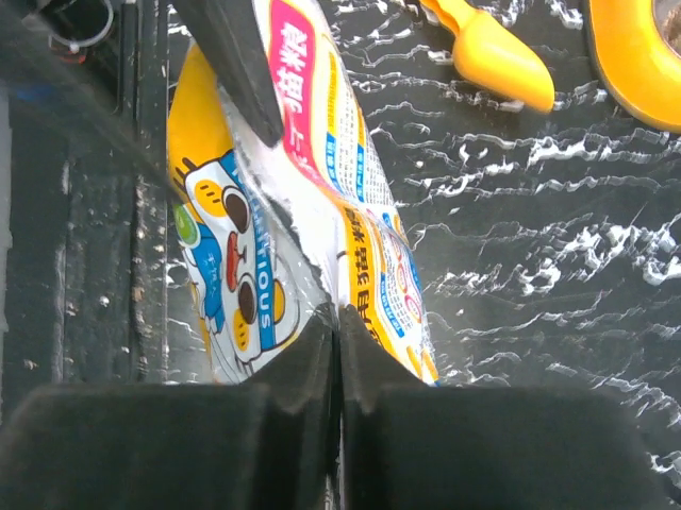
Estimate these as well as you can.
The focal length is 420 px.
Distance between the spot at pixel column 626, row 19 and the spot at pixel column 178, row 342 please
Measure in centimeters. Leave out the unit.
55.3
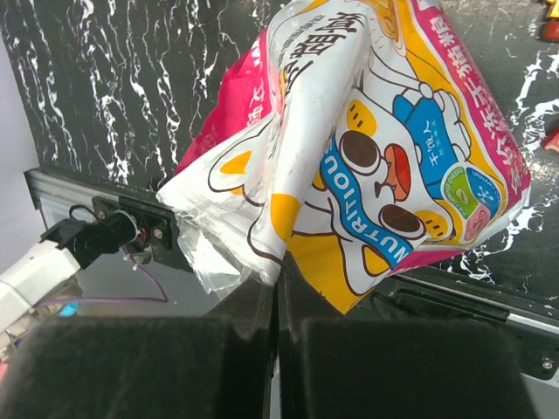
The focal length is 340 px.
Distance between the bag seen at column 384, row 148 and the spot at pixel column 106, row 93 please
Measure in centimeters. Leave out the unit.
54.4
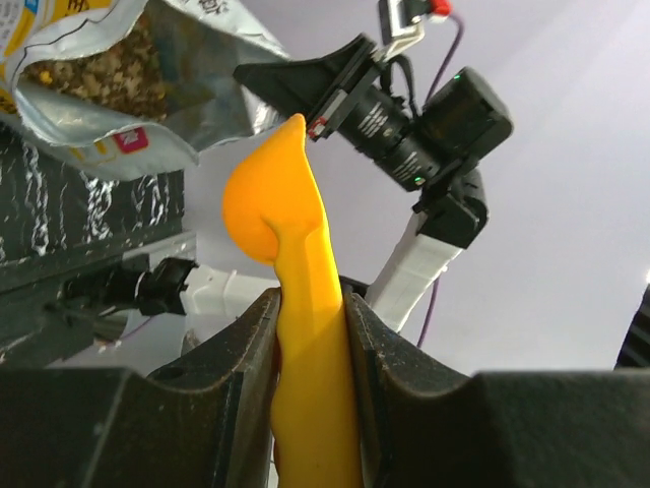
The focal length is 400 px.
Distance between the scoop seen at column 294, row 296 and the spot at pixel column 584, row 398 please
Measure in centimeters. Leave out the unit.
10.0
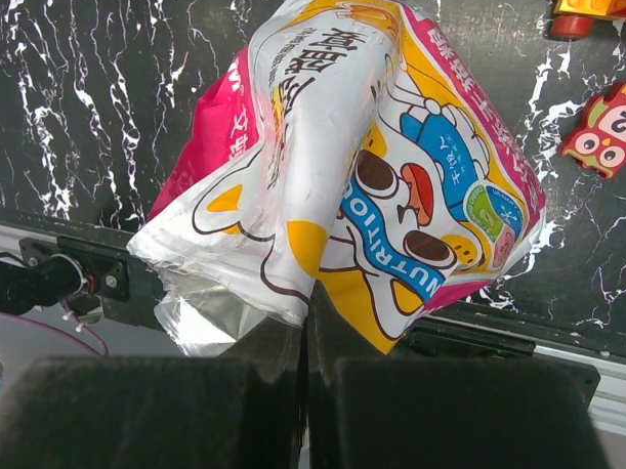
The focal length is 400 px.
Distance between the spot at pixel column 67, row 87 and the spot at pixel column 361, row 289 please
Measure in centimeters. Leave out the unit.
52.0
